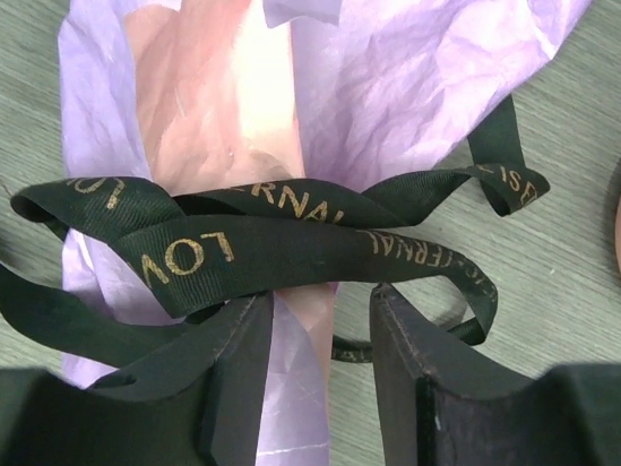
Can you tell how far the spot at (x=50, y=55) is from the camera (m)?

0.228

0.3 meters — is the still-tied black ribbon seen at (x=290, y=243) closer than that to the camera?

Yep.

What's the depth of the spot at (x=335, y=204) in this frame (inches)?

6.5

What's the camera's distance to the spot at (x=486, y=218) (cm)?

23.7

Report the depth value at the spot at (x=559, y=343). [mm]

242

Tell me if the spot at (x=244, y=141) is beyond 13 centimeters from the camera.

Yep.

